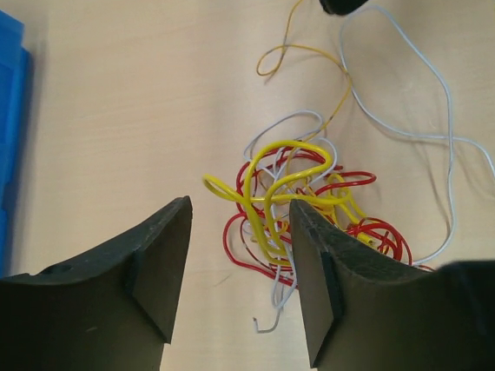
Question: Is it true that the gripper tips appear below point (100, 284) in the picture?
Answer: No

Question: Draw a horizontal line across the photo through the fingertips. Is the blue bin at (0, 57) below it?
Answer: No

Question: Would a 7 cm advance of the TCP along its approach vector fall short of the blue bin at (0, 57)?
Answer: Yes

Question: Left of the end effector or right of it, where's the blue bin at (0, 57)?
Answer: left

